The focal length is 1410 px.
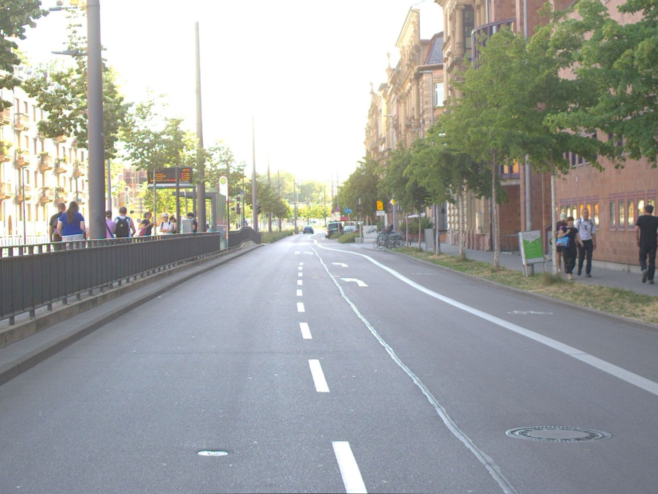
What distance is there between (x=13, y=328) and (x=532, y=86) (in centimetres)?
1975

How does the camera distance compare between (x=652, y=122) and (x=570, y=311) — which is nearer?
(x=652, y=122)

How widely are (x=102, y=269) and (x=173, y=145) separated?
19048 mm

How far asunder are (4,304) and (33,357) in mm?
1051

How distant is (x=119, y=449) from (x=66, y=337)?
26.9 feet

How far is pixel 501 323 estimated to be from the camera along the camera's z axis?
73.0 feet

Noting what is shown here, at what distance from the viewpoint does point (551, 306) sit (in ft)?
89.4

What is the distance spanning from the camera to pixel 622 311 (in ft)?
78.9

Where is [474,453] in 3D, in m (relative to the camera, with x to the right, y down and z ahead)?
(1.02, 1.43, 9.87)

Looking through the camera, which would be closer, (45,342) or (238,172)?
(45,342)

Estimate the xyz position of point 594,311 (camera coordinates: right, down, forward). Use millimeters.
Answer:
(4741, 1145, 25263)

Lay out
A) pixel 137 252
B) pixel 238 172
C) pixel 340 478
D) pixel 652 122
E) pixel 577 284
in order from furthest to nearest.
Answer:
1. pixel 238 172
2. pixel 577 284
3. pixel 137 252
4. pixel 652 122
5. pixel 340 478

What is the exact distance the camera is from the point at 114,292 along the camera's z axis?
25.6 meters

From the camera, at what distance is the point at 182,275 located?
3820cm

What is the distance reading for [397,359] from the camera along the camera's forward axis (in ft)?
53.5

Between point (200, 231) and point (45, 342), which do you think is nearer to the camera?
point (45, 342)

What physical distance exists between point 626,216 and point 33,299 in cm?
2537

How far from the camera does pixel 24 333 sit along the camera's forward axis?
16.5 meters

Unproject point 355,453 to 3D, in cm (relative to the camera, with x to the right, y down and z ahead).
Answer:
(18, 140, 970)

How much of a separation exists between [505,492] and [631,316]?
15.3m

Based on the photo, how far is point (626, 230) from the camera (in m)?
39.6

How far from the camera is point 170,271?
3661cm

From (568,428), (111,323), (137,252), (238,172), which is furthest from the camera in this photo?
(238,172)
